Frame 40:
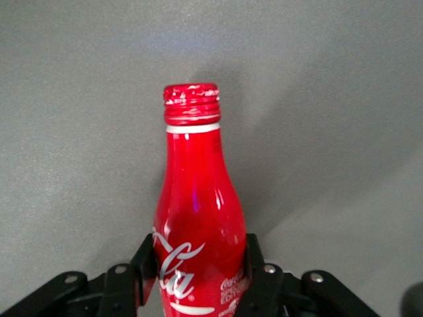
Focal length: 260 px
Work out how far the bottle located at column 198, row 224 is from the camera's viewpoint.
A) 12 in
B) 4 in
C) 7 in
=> B)
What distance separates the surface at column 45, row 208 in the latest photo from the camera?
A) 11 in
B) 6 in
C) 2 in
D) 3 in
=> B)
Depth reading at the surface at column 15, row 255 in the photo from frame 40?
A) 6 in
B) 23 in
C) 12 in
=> A)
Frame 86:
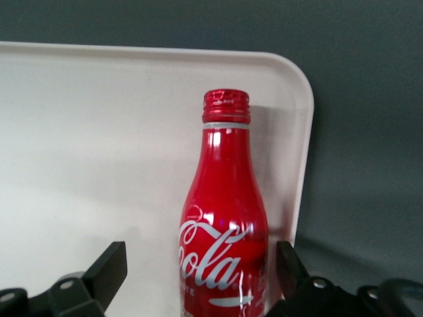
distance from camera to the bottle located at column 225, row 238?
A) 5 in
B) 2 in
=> A)
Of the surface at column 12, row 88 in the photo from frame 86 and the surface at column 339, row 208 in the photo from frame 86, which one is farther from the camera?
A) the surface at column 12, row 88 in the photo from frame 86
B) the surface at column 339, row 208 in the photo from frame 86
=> A)
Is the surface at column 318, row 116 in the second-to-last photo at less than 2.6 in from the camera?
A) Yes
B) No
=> B)
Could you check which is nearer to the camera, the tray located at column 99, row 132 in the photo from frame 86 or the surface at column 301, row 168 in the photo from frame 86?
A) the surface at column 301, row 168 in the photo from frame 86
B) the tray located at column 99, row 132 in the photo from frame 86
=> A)
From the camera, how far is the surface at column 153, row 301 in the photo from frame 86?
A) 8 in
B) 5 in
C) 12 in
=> A)
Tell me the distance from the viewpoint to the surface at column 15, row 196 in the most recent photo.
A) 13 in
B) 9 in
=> B)
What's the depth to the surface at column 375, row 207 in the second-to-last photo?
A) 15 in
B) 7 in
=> B)
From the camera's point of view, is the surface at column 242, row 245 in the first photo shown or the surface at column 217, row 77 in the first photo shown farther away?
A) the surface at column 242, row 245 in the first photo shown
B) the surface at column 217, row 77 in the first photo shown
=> B)
